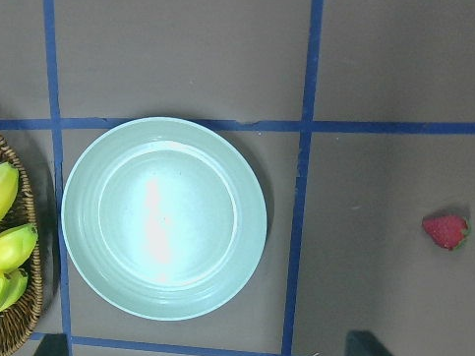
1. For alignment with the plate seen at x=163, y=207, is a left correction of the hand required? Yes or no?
yes
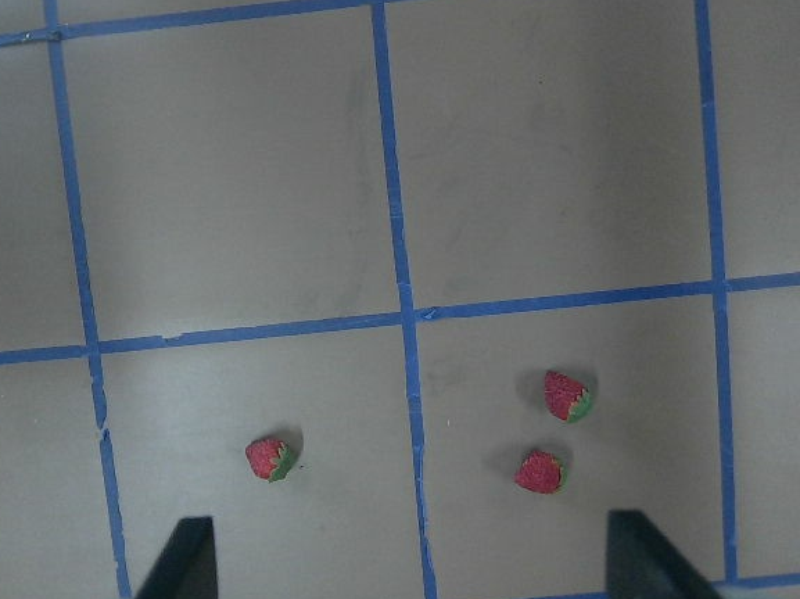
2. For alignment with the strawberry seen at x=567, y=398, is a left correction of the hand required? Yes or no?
no
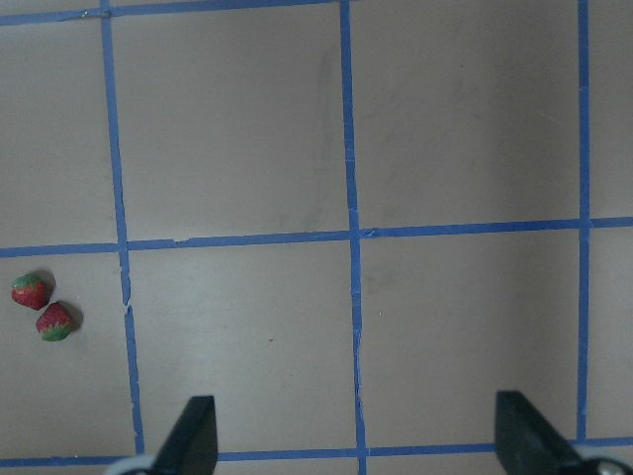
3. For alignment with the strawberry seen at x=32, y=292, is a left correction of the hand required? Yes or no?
yes
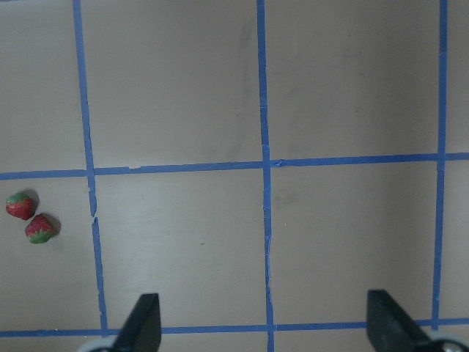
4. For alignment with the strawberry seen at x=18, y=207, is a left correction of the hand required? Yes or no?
yes
